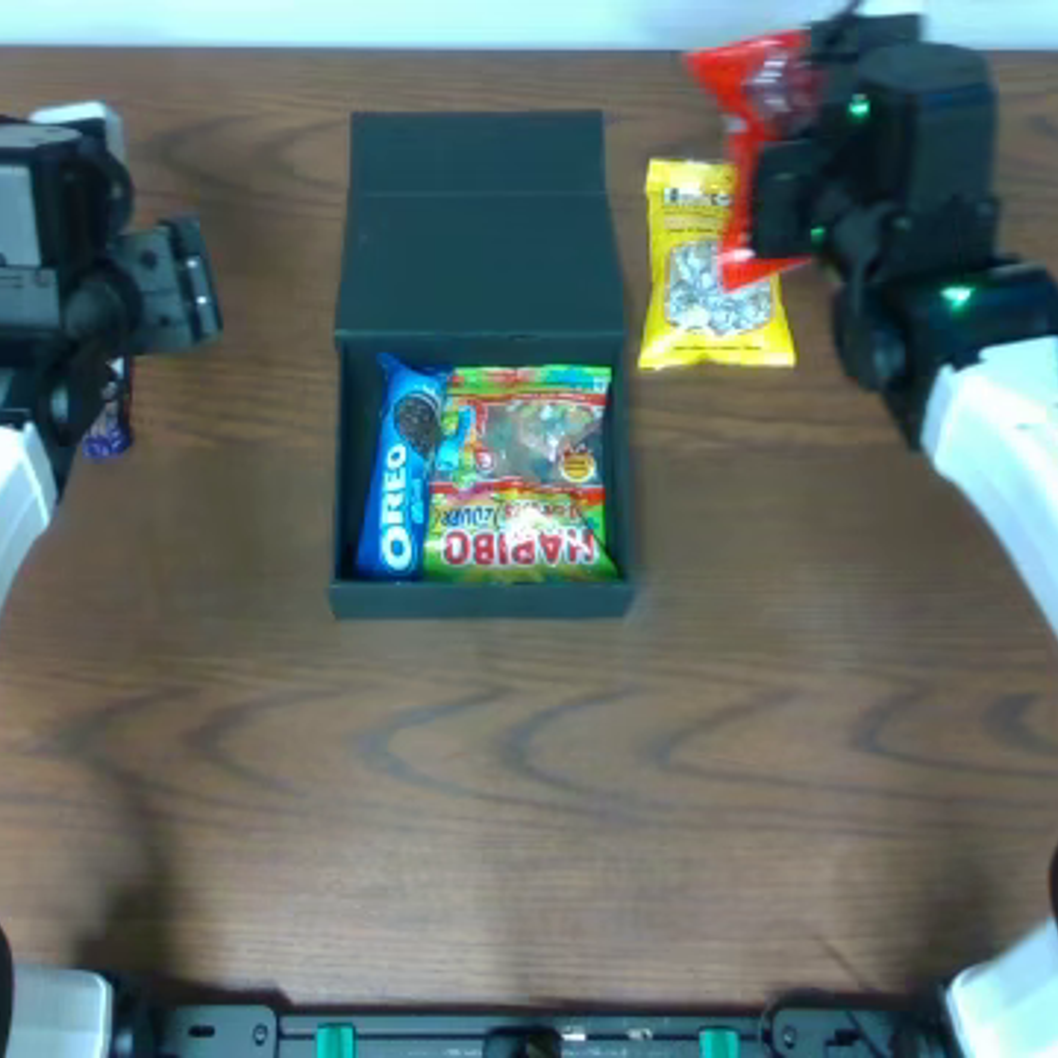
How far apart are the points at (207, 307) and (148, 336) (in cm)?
3.7
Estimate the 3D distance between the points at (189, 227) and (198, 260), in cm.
1.8
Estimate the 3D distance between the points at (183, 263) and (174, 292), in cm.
2.3
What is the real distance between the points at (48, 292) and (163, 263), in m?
0.126
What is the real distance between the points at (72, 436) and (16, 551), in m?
0.059
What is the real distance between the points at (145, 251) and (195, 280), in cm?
3.5
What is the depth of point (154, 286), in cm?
71.4
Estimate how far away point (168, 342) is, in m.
0.727
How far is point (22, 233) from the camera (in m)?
0.579
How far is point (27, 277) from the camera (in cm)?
58.8
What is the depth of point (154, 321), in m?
0.722
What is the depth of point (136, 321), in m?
0.708
